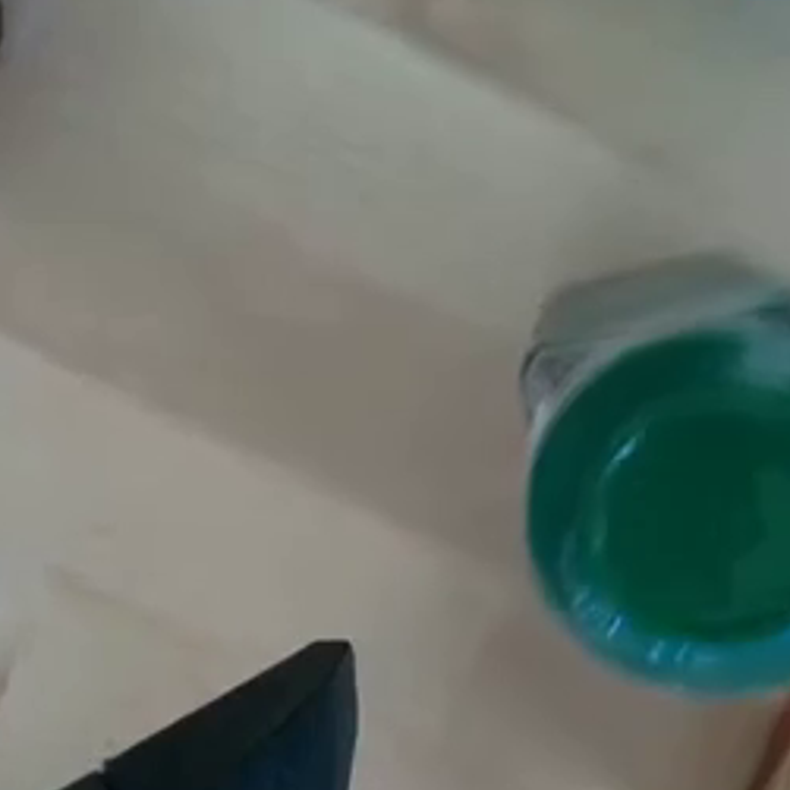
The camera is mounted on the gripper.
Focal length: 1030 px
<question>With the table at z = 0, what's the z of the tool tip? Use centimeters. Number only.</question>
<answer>12.0</answer>
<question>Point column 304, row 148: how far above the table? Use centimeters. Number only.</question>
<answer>0.0</answer>
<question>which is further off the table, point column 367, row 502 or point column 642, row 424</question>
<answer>point column 642, row 424</answer>
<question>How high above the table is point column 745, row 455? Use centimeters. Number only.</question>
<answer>10.9</answer>
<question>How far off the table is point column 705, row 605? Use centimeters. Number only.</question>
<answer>10.9</answer>
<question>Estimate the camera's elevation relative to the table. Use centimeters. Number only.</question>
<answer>22.0</answer>
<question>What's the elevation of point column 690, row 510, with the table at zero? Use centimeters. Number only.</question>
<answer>10.9</answer>
